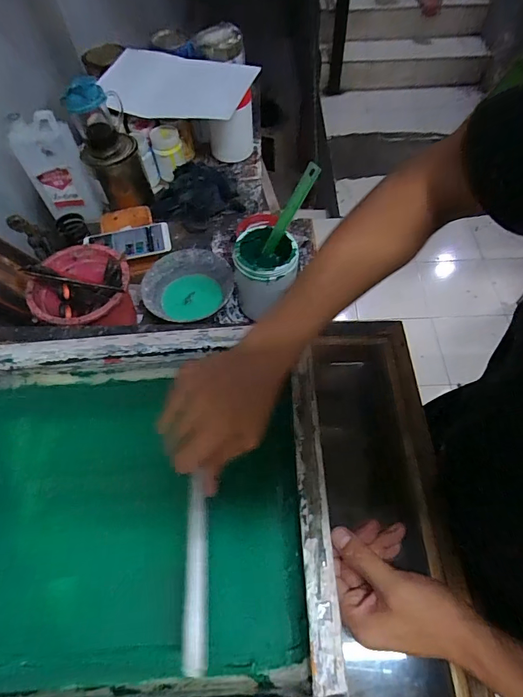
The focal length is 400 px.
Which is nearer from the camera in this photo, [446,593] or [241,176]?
[446,593]

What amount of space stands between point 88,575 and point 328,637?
8.79 inches

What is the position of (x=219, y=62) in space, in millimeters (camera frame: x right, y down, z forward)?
(-95, -654, 901)

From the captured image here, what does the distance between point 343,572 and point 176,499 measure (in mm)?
166

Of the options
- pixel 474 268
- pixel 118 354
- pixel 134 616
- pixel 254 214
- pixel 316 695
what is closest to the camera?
pixel 316 695

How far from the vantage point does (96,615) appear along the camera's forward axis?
350 millimetres

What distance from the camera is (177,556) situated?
0.360 m

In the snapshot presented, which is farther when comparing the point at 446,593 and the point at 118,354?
the point at 118,354

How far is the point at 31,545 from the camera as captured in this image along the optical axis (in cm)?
38.3

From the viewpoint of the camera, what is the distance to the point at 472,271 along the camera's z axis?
5.344 ft

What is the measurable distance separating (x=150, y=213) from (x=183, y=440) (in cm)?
62.7

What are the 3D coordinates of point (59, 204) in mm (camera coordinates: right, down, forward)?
(-414, -295, 808)

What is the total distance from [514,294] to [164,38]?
1547mm

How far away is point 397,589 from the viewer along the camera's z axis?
0.308 metres

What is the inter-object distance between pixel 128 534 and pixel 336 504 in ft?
0.928

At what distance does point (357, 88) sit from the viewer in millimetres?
2371

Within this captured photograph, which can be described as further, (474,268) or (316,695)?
(474,268)

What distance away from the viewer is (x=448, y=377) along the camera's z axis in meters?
1.503

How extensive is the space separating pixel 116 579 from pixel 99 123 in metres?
0.767

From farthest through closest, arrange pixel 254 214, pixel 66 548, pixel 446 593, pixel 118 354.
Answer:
pixel 254 214, pixel 118 354, pixel 66 548, pixel 446 593

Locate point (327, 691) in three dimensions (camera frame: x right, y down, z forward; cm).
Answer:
(4.7, 24.4, 28.1)

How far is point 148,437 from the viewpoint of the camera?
425 mm

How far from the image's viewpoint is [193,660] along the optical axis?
28.3 cm
